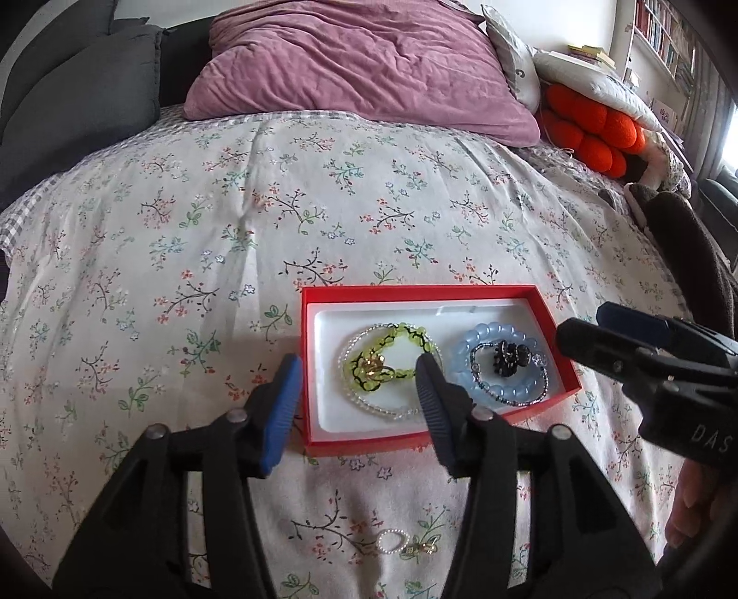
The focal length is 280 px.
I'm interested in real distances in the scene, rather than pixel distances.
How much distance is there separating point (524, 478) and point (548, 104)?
963mm

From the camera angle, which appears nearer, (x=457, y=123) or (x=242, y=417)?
(x=242, y=417)

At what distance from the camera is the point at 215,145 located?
313mm

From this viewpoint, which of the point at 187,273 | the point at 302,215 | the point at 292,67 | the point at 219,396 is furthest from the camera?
the point at 292,67

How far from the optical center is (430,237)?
0.933 feet

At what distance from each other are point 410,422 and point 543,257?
0.896ft

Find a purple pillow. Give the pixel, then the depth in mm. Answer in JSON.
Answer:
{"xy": [360, 64], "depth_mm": 429}

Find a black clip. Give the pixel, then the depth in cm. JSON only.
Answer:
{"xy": [509, 357], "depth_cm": 16.2}

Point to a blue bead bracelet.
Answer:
(488, 330)

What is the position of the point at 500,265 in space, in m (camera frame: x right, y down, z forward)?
(0.152, -0.027, 0.273)

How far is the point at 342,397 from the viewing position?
0.148 meters

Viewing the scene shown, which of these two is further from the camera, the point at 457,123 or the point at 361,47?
the point at 457,123

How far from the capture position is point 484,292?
0.624 feet

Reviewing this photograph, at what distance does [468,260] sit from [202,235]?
269 millimetres

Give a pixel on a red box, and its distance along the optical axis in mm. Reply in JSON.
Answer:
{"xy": [318, 363], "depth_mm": 155}

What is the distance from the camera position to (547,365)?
0.165 meters

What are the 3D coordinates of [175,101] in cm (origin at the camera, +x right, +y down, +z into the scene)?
(-55.1, -57.4, 58.6)

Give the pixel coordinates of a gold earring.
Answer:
(406, 543)

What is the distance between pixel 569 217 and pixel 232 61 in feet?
2.156

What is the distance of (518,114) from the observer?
51.0 cm

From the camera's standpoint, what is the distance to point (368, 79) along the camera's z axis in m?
0.442

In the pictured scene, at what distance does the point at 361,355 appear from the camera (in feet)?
0.530
